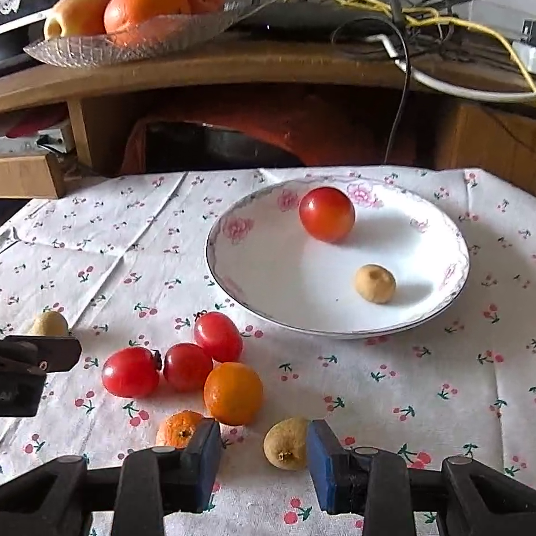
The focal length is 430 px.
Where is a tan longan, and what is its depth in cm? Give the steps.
Position in the image: (286, 442)
Opposite edges: (283, 469), (287, 418)
Size in pixels = sqrt((287 - 283)**2 + (469 - 418)**2) = 51 px
Physical size ~ 2.5 cm
Distance = focal length * physical size / size in pixels = 430 * 2.5 / 51 = 21.1 cm
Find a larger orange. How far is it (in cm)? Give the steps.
Position in the image: (233, 393)
Opposite edges: (233, 362), (233, 426)
Size in pixels = 426 - 362 = 64 px
Physical size ~ 3.4 cm
Distance = focal length * physical size / size in pixels = 430 * 3.4 / 64 = 22.8 cm
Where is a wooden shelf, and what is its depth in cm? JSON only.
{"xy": [200, 72], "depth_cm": 34.5}
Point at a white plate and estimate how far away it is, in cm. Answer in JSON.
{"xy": [259, 274], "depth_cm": 30.8}
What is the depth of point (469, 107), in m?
0.327
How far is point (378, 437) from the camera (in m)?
0.223
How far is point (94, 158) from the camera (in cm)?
45.8
